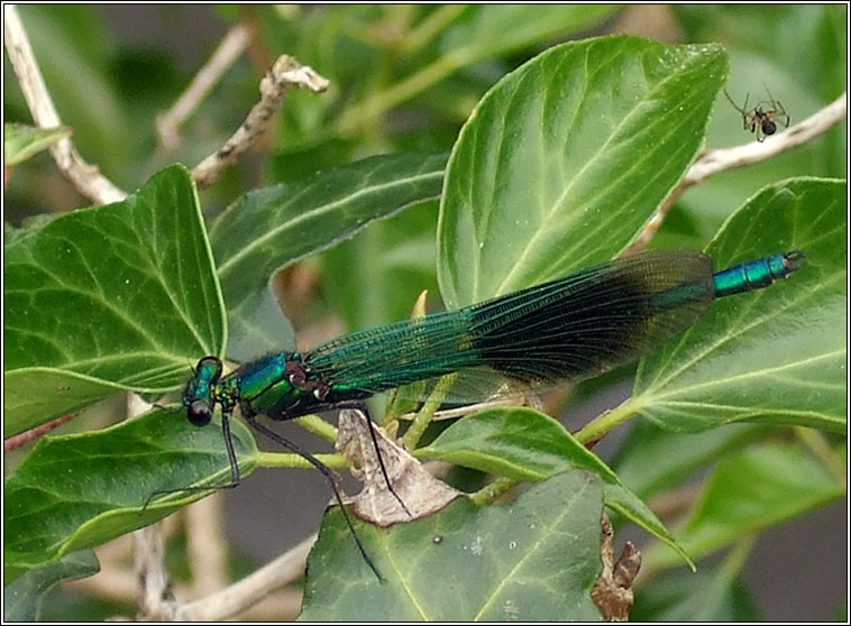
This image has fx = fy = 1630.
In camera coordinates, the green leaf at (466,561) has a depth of 9.9 centimeters.
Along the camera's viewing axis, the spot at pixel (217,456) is 10.9 centimeters out.
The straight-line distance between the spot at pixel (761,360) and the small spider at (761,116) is 3.6 centimeters.
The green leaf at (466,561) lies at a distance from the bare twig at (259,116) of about 3.7 centimeters.
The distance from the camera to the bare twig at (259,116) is 11.6 centimeters.
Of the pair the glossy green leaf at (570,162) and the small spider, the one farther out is the small spider.
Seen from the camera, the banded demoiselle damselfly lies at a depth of 12.3 centimeters.
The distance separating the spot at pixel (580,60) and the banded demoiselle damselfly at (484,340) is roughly 2.5 centimeters.
